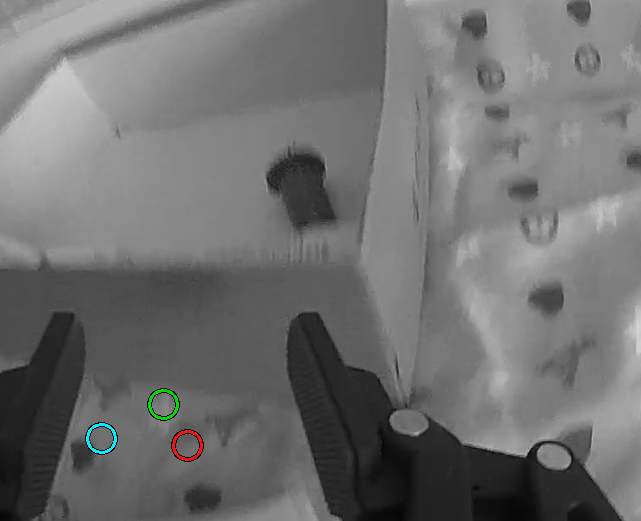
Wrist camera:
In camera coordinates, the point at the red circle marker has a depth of 23 centimeters.
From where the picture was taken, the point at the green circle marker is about 25 centimeters away.
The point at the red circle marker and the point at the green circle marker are 3 centimeters apart.
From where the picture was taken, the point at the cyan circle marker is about 24 centimeters away.
